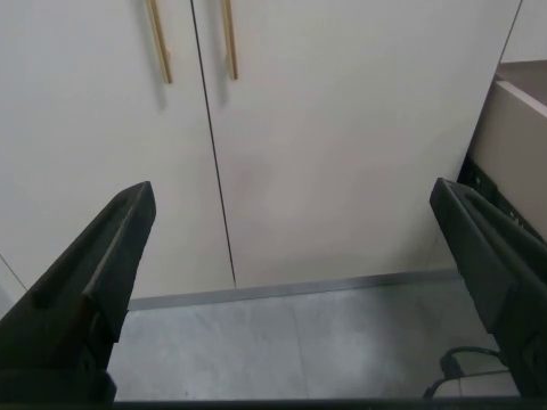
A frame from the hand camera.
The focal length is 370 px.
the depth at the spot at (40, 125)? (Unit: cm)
Around 48.2 cm

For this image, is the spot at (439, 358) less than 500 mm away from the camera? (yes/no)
No

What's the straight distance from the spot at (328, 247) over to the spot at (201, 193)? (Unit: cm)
Around 27.1 cm

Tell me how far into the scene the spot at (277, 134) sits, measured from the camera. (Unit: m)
Around 0.542 m

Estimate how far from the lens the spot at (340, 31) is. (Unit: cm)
Around 46.0 cm

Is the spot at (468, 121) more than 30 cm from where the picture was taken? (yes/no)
Yes

